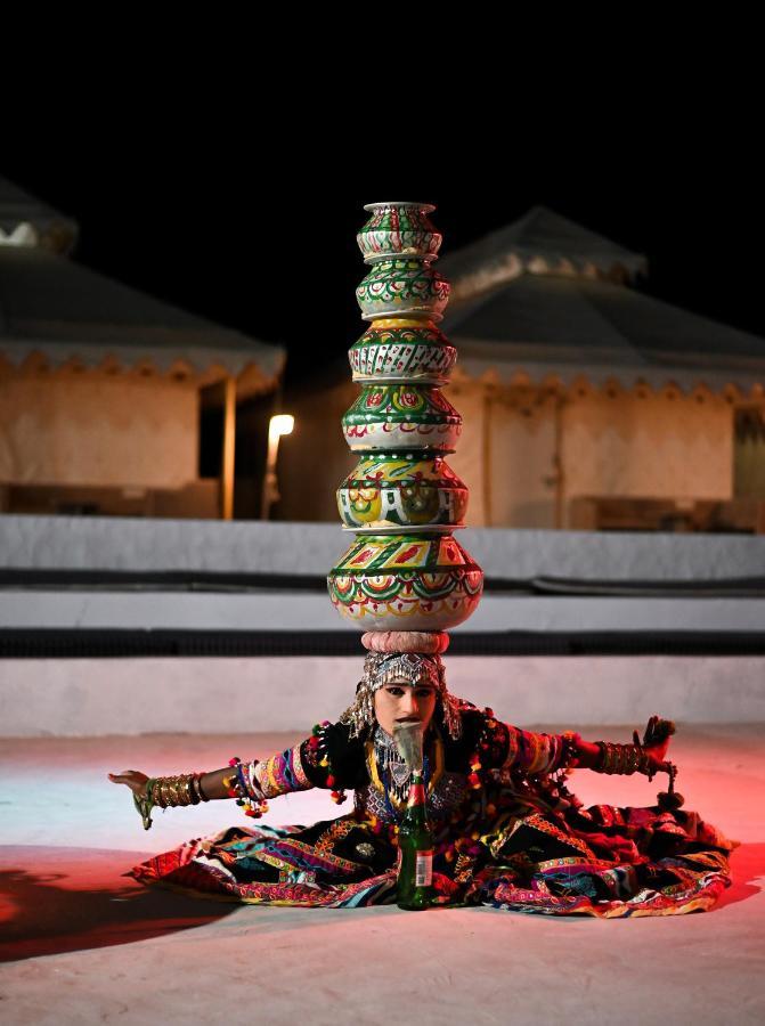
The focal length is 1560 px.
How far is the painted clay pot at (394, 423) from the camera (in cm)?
426.2
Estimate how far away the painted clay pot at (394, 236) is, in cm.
439.8
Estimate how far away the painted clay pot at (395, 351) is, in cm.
429.7
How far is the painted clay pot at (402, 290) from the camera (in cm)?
435.5
